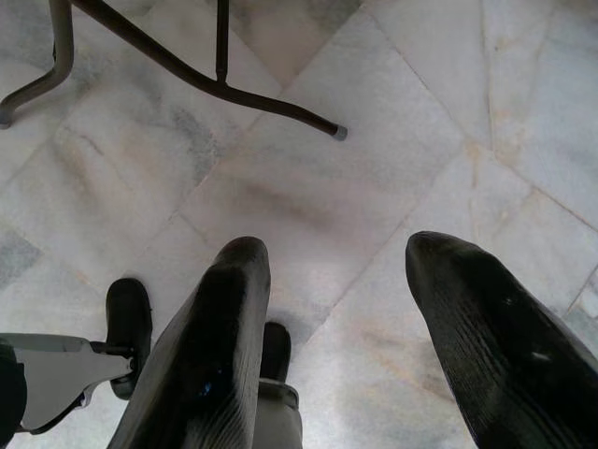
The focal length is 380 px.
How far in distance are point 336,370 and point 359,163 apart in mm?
359

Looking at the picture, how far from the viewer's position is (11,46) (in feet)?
2.313

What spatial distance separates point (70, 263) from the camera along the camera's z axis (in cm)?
65.1

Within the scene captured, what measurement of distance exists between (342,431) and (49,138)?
0.725 metres

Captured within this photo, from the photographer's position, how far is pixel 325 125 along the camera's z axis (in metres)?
0.638

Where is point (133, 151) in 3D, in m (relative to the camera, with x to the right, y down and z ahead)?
(-0.301, -0.130, 0.678)

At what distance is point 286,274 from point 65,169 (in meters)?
0.439

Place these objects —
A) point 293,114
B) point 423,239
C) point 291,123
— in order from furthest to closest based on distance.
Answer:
point 291,123 → point 293,114 → point 423,239

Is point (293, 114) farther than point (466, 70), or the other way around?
point (466, 70)

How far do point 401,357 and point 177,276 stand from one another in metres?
0.404

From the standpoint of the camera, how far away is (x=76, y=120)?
0.686 metres

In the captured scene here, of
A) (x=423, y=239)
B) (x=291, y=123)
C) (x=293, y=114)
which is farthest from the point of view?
(x=291, y=123)

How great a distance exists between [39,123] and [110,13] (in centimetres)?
40.2

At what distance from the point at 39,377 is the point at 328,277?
41.8 centimetres

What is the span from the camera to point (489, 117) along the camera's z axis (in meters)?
0.693

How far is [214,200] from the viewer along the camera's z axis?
666 mm

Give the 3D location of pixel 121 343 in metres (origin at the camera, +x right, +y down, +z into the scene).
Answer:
(-0.278, 0.188, 0.586)

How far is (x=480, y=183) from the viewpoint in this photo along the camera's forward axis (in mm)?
675

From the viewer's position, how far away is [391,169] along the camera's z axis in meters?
0.675

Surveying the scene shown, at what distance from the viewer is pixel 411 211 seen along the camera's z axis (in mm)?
665

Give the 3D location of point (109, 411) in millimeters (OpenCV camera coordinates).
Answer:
(-312, 308, 618)

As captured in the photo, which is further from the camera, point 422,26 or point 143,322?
point 422,26

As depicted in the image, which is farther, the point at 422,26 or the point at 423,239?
the point at 422,26
